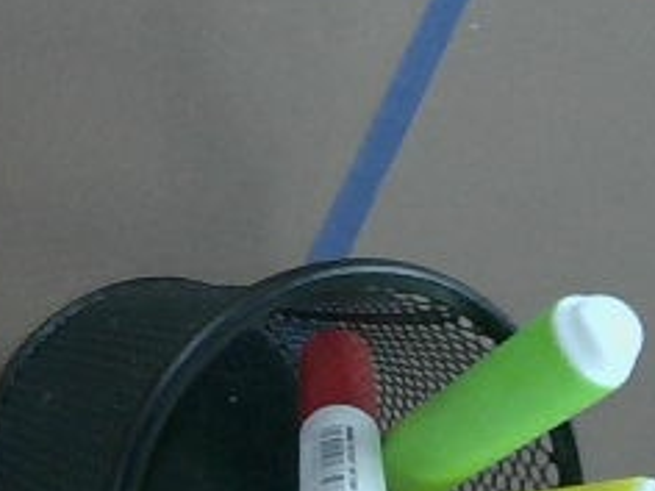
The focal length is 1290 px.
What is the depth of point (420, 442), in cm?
19.6
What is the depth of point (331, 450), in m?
0.19
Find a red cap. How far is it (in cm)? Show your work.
Location: (334, 364)
Opposite edges: (301, 375), (373, 375)
Apparent size = 373 - 301 = 72 px
Actual size ≈ 1.2 cm
Depth = focal length · actual size / apparent size = 1290 · 1.2 / 72 = 21.5 cm
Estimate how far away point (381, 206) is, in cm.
31.0
